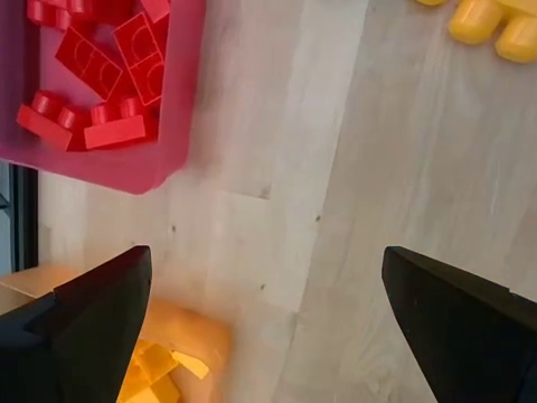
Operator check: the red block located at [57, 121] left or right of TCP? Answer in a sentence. To grasp the red block located at [57, 121], the jaws have to slide left.
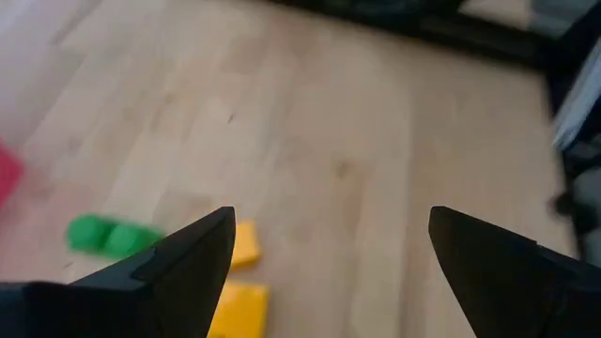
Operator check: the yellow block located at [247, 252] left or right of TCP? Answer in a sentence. To grasp the yellow block located at [247, 252], the jaws have to slide left.
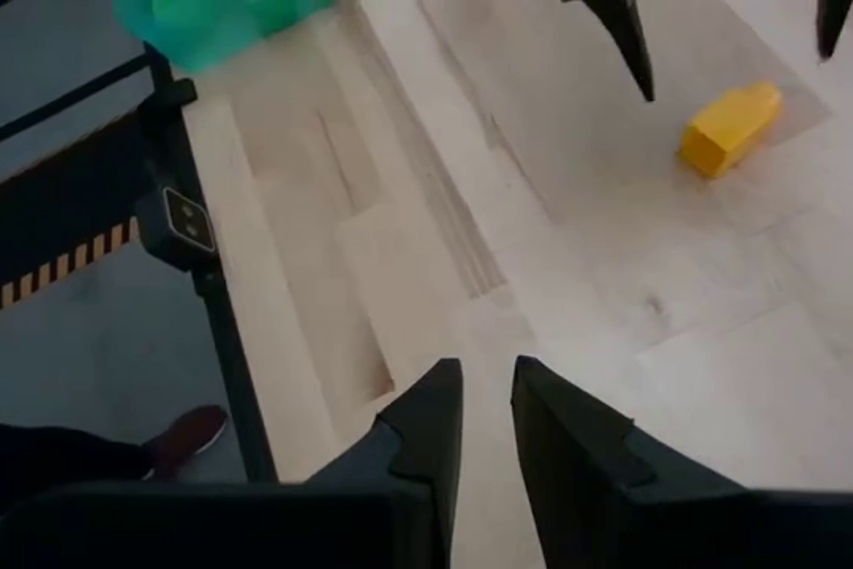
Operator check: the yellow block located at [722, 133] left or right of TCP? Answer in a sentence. To grasp the yellow block located at [722, 133], the jaws have to slide right.
